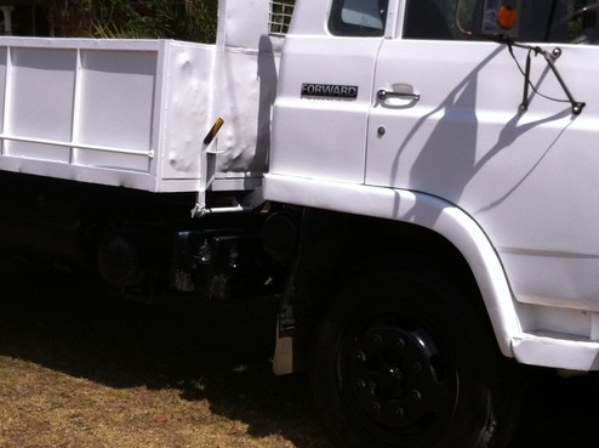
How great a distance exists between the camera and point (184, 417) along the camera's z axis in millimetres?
5844

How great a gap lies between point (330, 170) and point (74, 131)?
5.14 ft

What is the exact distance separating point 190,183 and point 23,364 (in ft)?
6.52

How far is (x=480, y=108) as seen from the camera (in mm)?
4513

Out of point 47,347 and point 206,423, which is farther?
point 47,347

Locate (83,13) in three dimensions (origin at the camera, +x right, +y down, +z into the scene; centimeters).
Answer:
(-292, -283, 1428)

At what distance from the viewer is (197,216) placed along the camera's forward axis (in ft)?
18.3

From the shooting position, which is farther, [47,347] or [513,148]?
[47,347]

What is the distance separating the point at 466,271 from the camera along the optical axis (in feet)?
15.6

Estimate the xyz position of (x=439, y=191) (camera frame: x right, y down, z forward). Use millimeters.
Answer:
(601, -142, 4632)

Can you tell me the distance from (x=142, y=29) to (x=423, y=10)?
237 inches

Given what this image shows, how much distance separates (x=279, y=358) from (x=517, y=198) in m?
1.50

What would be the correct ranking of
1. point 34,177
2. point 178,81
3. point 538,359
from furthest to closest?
point 34,177, point 178,81, point 538,359

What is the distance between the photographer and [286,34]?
5.34 metres

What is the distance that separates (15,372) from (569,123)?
381 cm

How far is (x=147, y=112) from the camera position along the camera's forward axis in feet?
17.6

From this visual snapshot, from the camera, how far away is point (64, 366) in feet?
22.1

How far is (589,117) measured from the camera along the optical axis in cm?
421

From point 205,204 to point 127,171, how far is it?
0.46 m

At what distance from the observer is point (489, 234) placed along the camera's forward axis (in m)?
4.50

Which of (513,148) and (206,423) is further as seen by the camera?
(206,423)

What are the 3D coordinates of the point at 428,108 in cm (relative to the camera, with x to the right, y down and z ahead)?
(56, -50, 468)

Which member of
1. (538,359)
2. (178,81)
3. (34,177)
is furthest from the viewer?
(34,177)
